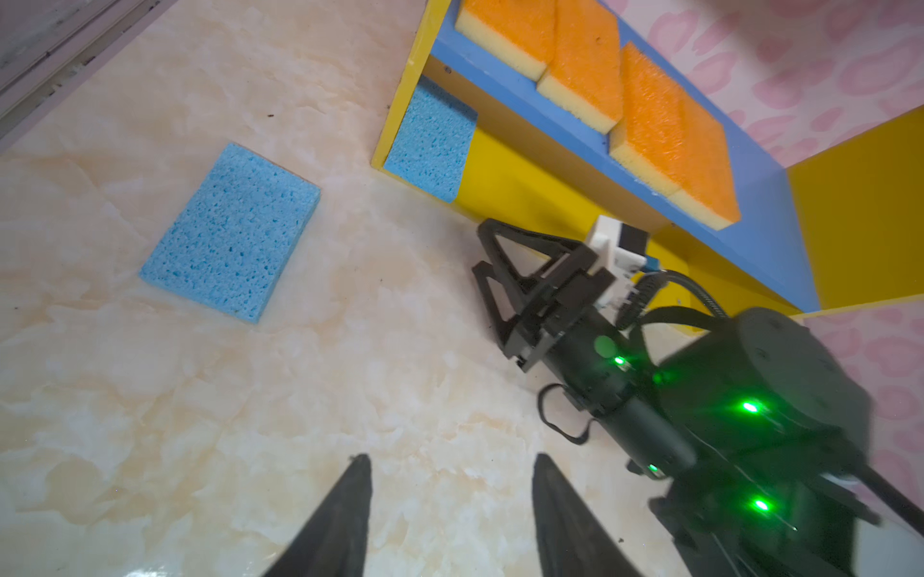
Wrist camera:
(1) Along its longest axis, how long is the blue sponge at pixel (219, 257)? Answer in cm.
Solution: 11.9 centimeters.
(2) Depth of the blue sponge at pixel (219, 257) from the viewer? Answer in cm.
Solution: 23.7 centimeters.
